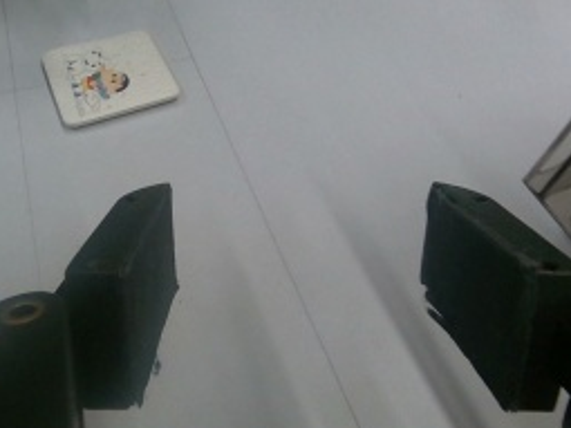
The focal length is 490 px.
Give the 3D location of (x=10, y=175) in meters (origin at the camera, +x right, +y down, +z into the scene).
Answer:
(-0.121, -0.017, 0.205)

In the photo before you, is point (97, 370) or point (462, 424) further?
point (462, 424)

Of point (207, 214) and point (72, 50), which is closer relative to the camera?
point (207, 214)

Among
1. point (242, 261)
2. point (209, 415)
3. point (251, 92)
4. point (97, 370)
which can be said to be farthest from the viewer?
point (251, 92)

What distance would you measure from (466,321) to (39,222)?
0.561 feet

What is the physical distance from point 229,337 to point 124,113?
0.119 m

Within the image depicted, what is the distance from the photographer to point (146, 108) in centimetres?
23.5

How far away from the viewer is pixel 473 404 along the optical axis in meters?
0.176

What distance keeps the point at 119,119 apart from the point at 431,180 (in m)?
0.150

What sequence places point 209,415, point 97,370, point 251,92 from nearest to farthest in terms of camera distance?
1. point 97,370
2. point 209,415
3. point 251,92

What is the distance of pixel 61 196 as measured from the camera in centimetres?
20.3

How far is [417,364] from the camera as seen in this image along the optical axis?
182 mm

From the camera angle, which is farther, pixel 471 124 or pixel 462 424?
pixel 471 124

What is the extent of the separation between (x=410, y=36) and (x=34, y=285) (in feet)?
0.788

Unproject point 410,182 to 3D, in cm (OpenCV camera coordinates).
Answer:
(5.7, -1.5, 22.8)

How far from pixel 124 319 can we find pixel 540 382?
0.207 ft

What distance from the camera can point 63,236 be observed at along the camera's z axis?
19.3cm

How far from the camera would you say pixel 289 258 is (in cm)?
19.9

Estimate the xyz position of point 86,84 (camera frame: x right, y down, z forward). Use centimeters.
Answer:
(-9.8, -6.4, 23.2)

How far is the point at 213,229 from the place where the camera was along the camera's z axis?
202 mm

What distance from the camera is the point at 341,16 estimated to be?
0.959ft

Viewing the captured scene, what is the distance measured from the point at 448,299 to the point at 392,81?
0.194 metres

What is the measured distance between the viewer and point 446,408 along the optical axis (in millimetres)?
174
